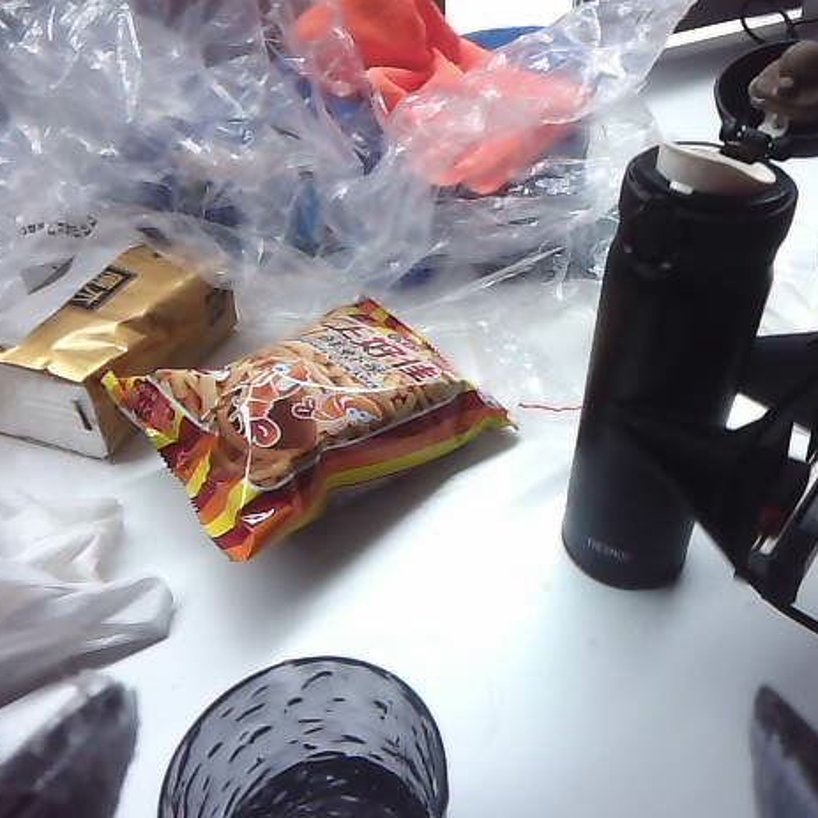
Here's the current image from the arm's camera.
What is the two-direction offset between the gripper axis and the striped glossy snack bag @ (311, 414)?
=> left: 3.4 in / down: 4.4 in
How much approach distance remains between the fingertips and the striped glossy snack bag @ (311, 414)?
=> 10.3 in
